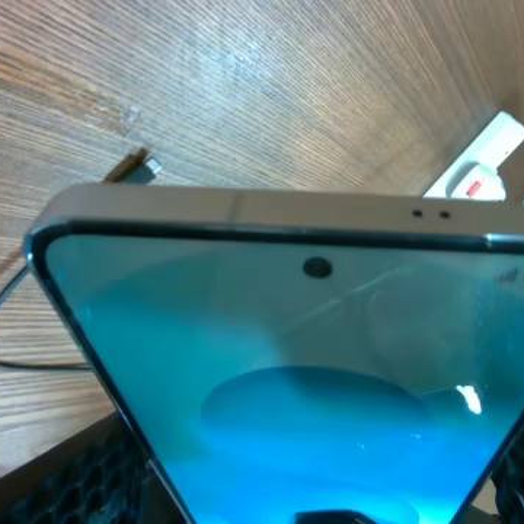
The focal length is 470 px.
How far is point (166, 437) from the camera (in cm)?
8.2
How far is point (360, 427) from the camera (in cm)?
7.9
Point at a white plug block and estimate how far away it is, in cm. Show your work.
Pixel: (489, 150)
Edge pixels: (463, 151), (503, 187)
Apparent size = √((503 - 463)² + (187 - 151)²) = 54 px
Actual size ≈ 5.6 cm
Depth = focal length · actual size / apparent size = 470 · 5.6 / 54 = 48.7 cm
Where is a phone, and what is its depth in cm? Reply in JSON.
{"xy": [331, 336], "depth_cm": 6.4}
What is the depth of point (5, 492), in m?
0.060
